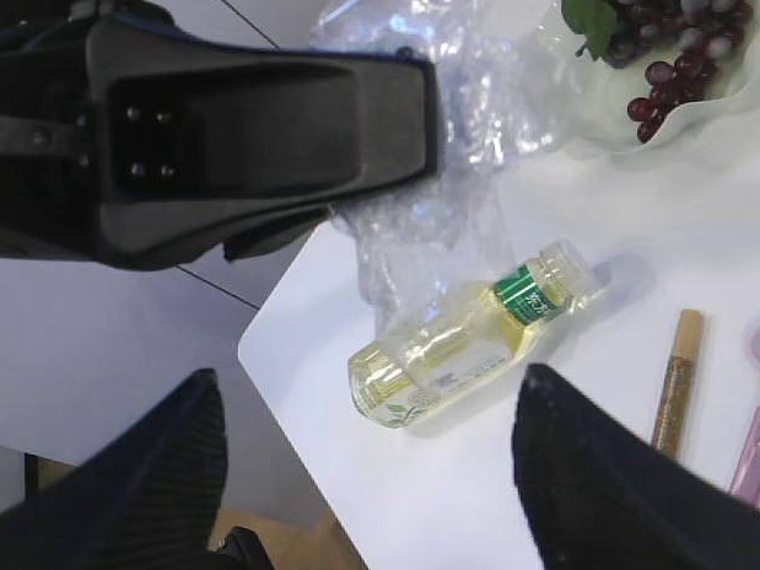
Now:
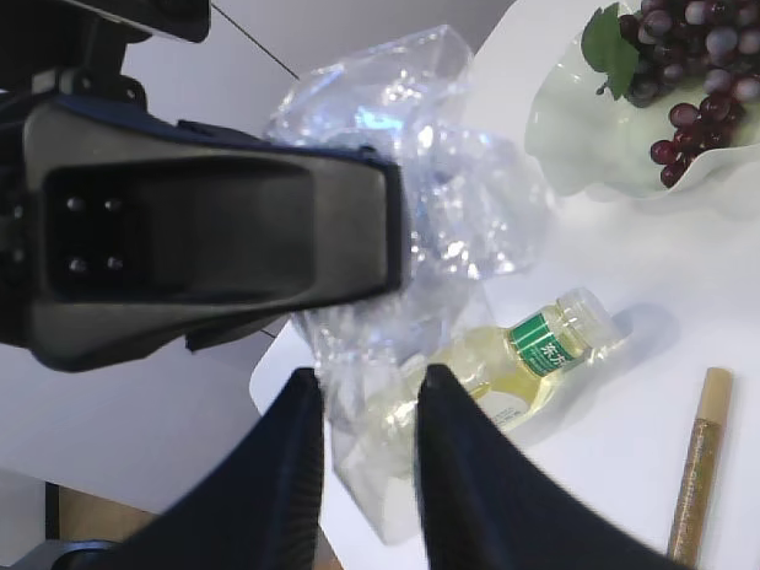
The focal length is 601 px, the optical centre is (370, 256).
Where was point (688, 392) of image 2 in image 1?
[663, 333]
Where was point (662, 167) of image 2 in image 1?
[639, 124]
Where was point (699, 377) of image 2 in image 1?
[673, 318]
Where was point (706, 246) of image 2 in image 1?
[680, 198]
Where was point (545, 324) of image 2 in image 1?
[529, 275]
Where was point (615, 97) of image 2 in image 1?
[594, 58]
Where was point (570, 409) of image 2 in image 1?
[552, 355]
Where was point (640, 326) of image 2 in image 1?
[618, 275]
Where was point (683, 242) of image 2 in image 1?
[658, 195]
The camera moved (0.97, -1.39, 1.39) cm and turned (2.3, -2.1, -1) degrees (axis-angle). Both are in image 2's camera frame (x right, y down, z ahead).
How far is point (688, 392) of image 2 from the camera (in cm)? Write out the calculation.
Match in image 1: (663, 333)
Lens distortion: small
Without the rotation = (663, 333) rotated by (-2.3, 2.1, 1) degrees = (691, 365)
Parallax in y = 365 - 392 = -27 px
Pixels from centre = 365 - 256 = 109 px
Depth = (focal length · move down - pixels from centre · move ahead) / parallax = (601 · (-1.39) - 109 · 1.39) / (-27) = (-835.39 - 151.51) / (-27) = -986.9 / (-27) = 36.6 cm
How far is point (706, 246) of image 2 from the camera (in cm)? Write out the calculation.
Match in image 1: (680, 198)
Lens distortion: small
Without the rotation = (680, 198) rotated by (-2.3, 2.1, 1) degrees = (708, 227)
Parallax in y = 227 - 246 = -19 px
Pixels from centre = 227 - 256 = -29 px
Depth = (focal length · move down - pixels from centre · move ahead) / parallax = (601 · (-1.39) - (-29) · 1.39) / (-19) = (-835.39 - (-40.31)) / (-19) = -795.08 / (-19) = 41.8 cm
